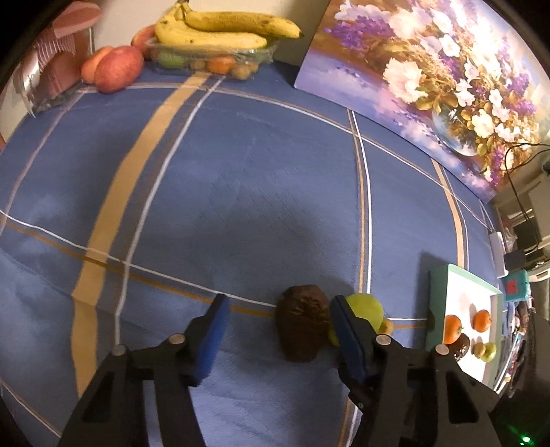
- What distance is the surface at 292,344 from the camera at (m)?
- I'd estimate 0.129 m.
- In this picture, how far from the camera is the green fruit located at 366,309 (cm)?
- Its depth is about 13.6 cm.
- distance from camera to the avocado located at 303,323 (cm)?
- Approximately 12.8 cm.
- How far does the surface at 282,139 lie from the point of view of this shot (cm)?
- 20.1 cm, roughly.
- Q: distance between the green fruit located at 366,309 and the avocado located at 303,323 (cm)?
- Straight line: 4.8 cm.
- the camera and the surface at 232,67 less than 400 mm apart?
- yes
